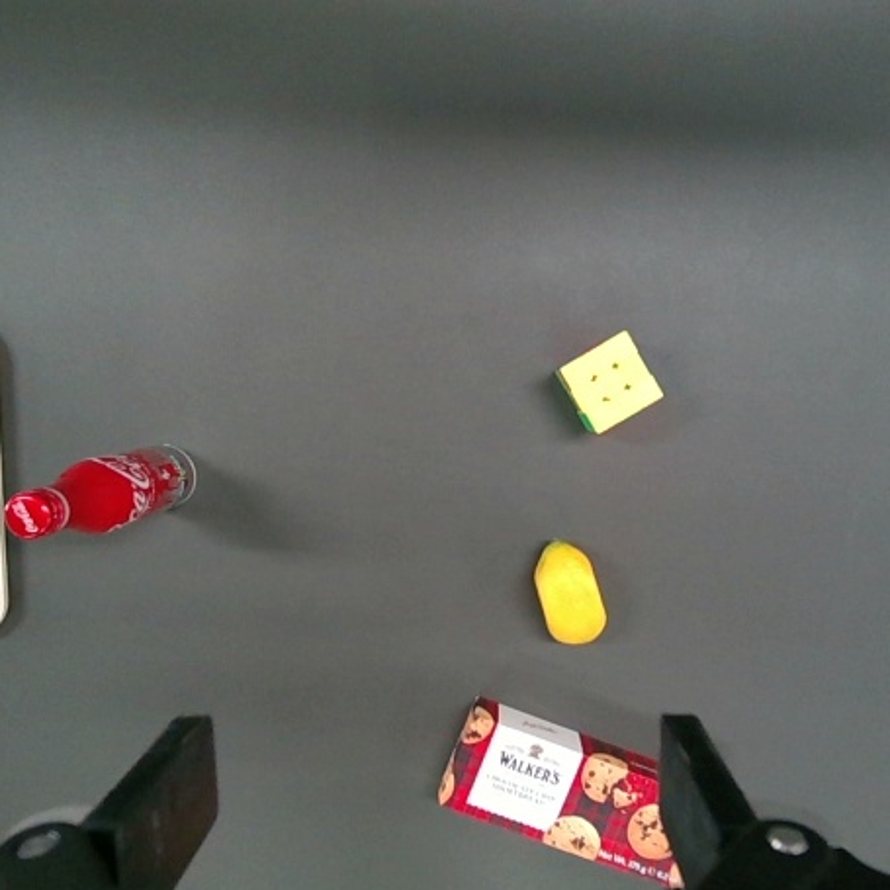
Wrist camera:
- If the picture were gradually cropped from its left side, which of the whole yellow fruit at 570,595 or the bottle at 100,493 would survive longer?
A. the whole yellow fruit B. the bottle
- A
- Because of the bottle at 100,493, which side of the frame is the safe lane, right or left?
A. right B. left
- A
